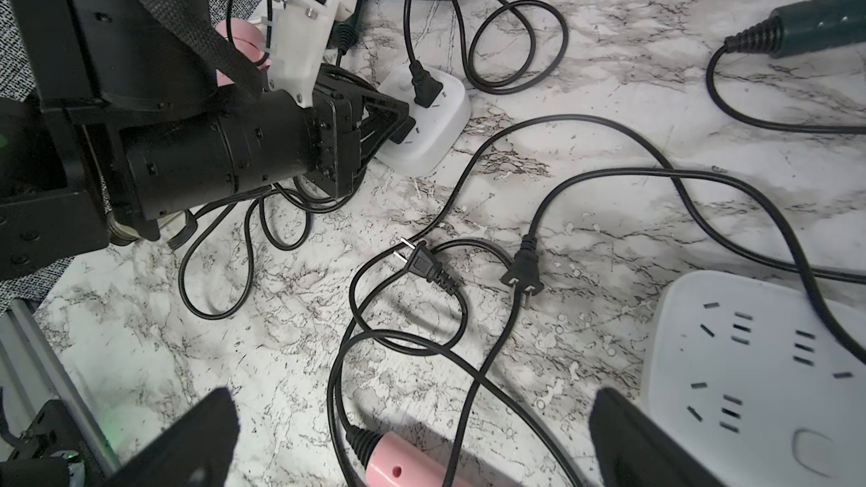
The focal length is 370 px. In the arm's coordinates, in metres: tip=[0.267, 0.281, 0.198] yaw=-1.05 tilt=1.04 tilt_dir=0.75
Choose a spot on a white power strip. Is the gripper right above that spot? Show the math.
White power strip: at (755, 389)
Spot straight below the gripper: (518, 429)
Error right in the image ≈ 0.127 m
Error up in the image ≈ 0.017 m
Image right, in the arm's axes = (cos(yaw), sin(yaw)) = (cos(-1.05), sin(-1.05)) = (0.498, -0.867)
Image up, in the arm's axes = (-sin(yaw), cos(yaw)) = (0.867, 0.498)
Move = error right × image right + error up × image up = 0.127 × (0.498, -0.867) + 0.017 × (0.867, 0.498) = (0.078, -0.102) m
Goal = tip + move = (0.267, 0.281) + (0.078, -0.102) = (0.345, 0.179) m
Length of the move = √(0.078² + (-0.102)²) = 0.128 m
Lined up (within 0.02 m)? 0.128 ≥ 0.02, so no
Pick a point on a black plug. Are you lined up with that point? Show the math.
Black plug: at (424, 266)
Spot straight below the gripper: (518, 429)
Error right in the image ≈ -0.057 m
Error up in the image ≈ 0.108 m
Image right, in the arm's axes = (cos(yaw), sin(yaw)) = (cos(-1.05), sin(-1.05)) = (0.498, -0.867)
Image up, in the arm's axes = (-sin(yaw), cos(yaw)) = (0.867, 0.498)
Move = error right × image right + error up × image up = -0.057 × (0.498, -0.867) + 0.108 × (0.867, 0.498) = (0.065, 0.103) m
Goal = tip + move = (0.267, 0.281) + (0.065, 0.103) = (0.332, 0.384) m
Length of the move = √(0.065² + 0.103²) = 0.122 m
Lined up (within 0.02 m)? 0.122 ≥ 0.02, so no
